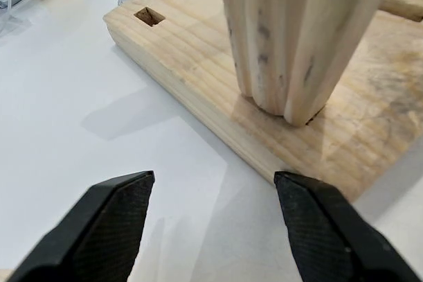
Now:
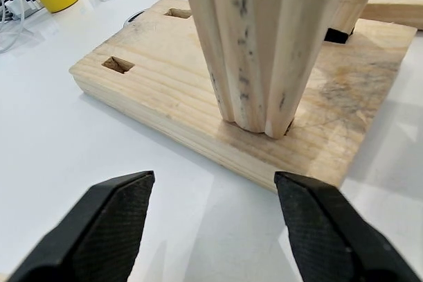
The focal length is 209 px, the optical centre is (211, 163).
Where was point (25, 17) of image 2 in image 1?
[13, 4]
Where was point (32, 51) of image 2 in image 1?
[21, 37]
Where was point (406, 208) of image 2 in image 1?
out of view
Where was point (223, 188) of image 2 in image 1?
[233, 170]
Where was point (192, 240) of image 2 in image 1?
[201, 225]
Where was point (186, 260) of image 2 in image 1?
[196, 248]
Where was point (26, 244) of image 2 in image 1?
[21, 236]
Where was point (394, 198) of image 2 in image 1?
out of view
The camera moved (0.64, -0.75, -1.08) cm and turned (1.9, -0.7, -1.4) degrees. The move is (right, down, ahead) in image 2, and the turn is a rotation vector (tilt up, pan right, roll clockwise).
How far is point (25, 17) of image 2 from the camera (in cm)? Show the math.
Match in image 1: (13, 4)
Lens distortion: too large to triangulate
Depth ≈ 44.7 cm
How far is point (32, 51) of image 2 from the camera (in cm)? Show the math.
Match in image 1: (21, 37)
Lens distortion: small
Corrected for the turn = (21, 37) rotated by (-1.9, 0.7, 1.4) degrees = (32, 43)
Disparity in y = 43 - 51 = -8 px, too small to triangulate
Depth ≈ 32.6 cm
